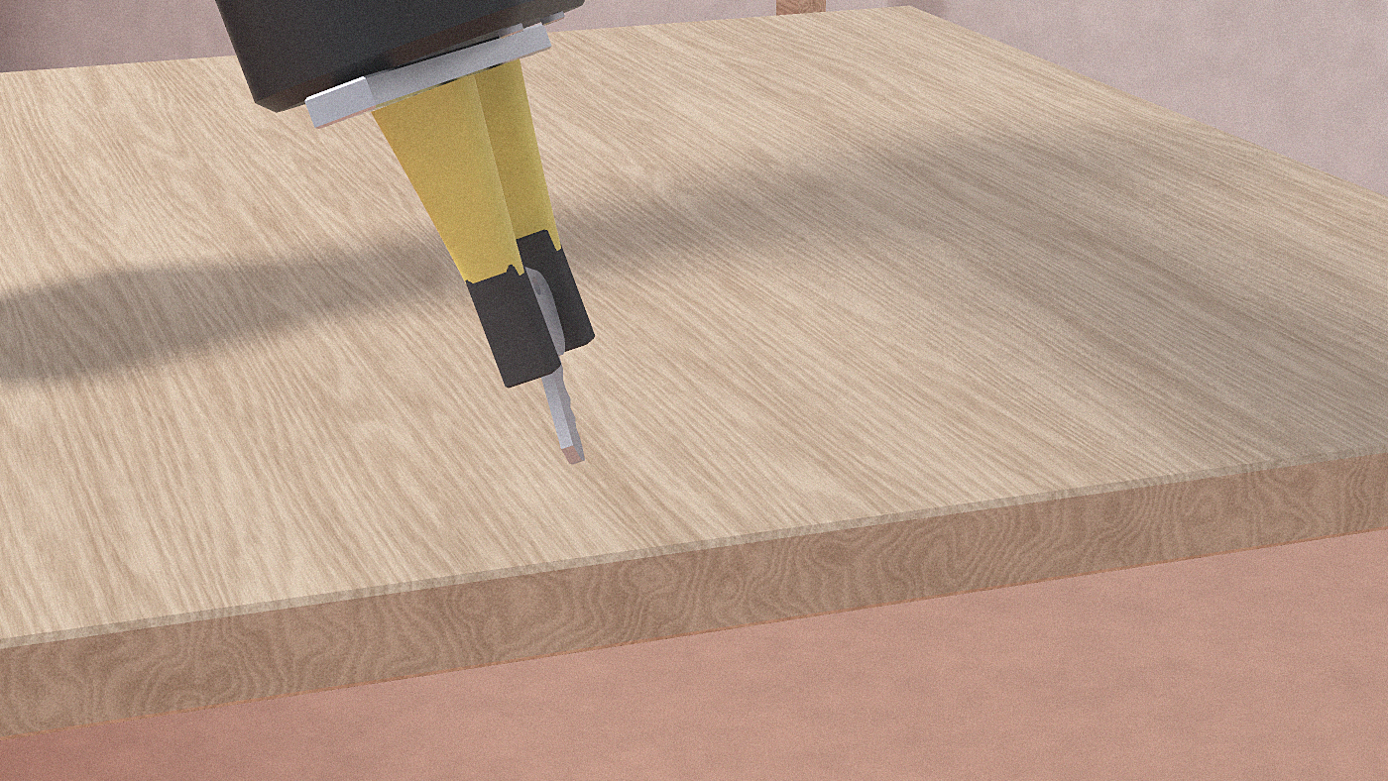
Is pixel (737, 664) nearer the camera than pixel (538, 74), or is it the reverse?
Of pixel (538, 74) and pixel (737, 664), the one nearer the lens is pixel (538, 74).
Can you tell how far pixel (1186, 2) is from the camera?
The camera is separated from pixel (1186, 2) by 396 centimetres.
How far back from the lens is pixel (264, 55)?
From where the picture was taken, pixel (264, 55) is about 49 centimetres away.
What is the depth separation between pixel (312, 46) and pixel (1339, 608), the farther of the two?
The extra depth of pixel (1339, 608) over pixel (312, 46) is 227 centimetres.
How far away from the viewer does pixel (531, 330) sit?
From the lens, pixel (531, 330) is about 52 centimetres away.
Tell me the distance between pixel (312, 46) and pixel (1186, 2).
The segment joining pixel (312, 46) and pixel (1186, 2) has a length of 361 centimetres.
